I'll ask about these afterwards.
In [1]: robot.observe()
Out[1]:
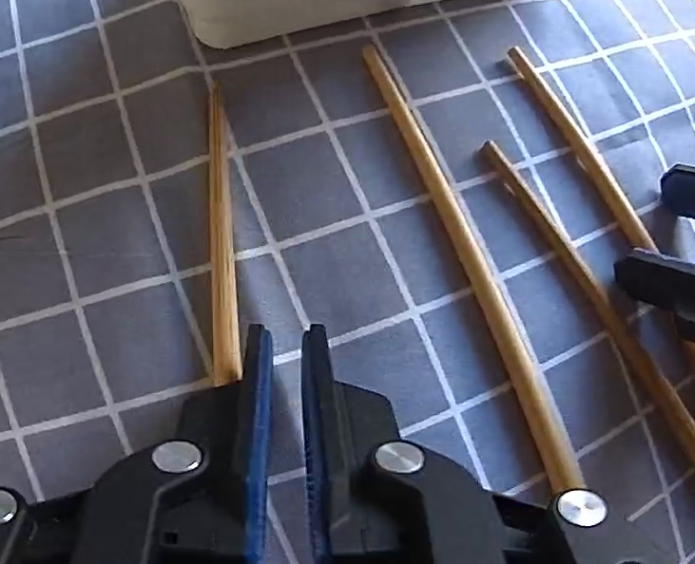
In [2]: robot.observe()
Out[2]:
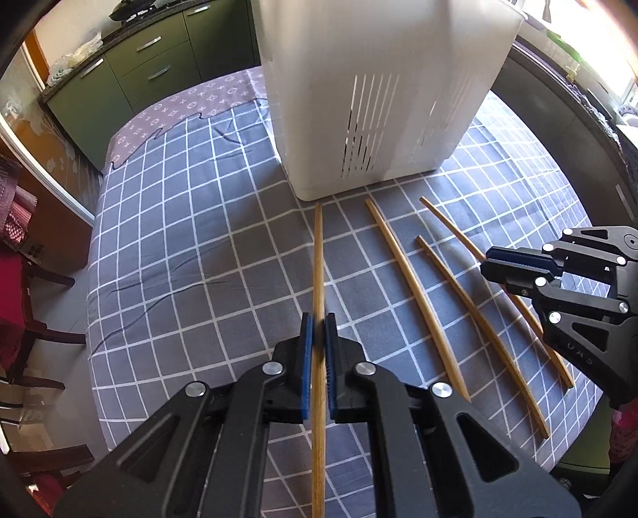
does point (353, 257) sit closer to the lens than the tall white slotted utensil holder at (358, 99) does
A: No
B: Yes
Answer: A
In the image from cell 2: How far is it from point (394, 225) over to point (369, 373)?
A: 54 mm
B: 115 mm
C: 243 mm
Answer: B
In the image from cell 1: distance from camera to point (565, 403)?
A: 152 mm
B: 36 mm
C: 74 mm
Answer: A
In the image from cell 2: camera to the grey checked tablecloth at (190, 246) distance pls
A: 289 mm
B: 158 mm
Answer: B
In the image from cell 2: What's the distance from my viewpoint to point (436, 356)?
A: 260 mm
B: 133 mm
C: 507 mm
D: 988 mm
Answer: B
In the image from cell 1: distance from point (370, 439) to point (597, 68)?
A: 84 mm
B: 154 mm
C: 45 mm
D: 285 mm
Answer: B
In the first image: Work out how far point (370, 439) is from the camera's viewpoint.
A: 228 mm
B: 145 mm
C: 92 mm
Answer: C
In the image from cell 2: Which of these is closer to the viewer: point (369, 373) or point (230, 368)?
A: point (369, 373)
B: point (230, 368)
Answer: A
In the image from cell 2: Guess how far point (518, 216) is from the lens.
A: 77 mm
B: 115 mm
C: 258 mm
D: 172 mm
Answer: D
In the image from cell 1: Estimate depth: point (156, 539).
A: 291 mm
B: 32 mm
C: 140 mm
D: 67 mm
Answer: D
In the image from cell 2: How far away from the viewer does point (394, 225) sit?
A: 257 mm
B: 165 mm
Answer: B
